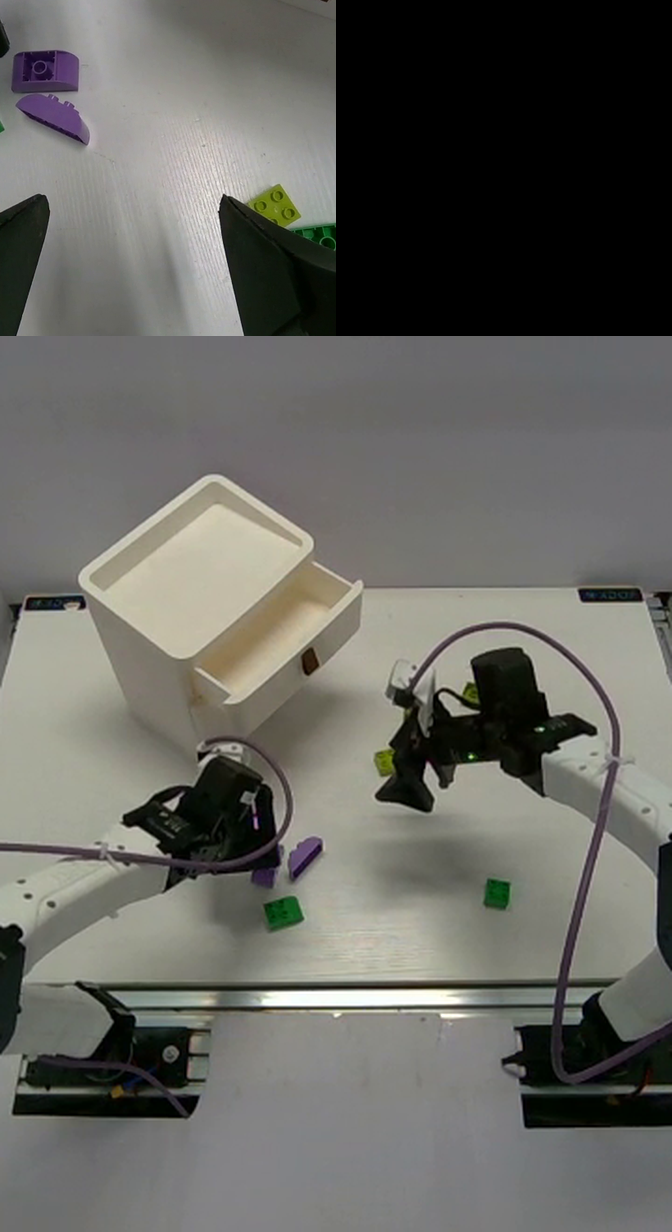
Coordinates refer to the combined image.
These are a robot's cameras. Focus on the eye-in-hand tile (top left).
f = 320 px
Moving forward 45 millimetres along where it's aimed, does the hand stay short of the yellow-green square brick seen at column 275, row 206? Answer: yes
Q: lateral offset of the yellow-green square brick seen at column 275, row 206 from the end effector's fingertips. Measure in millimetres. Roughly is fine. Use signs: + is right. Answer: 110
